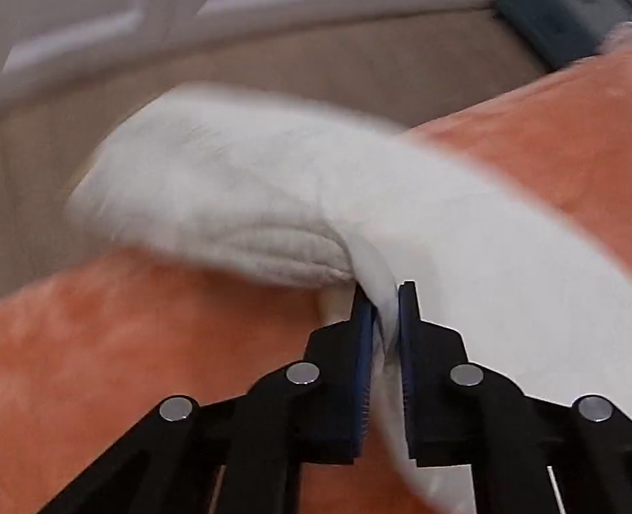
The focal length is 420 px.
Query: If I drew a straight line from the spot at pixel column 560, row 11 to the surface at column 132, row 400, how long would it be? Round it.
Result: 156 cm
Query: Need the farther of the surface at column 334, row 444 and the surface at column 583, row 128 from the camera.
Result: the surface at column 583, row 128
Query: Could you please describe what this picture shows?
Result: A black two-jawed gripper pinches a white cloth-like item, blurred in places, above a soft orange surface, with a brownish floor and a pale panelled surface behind.
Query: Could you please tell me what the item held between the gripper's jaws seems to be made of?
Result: It seems to be made of soft fabric.
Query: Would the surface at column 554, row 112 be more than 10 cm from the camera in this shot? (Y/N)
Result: Y
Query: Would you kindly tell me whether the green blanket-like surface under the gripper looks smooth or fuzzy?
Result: It's orange, not green, and looks fuzzy.
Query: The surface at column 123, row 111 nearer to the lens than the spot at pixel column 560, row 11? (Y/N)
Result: Y
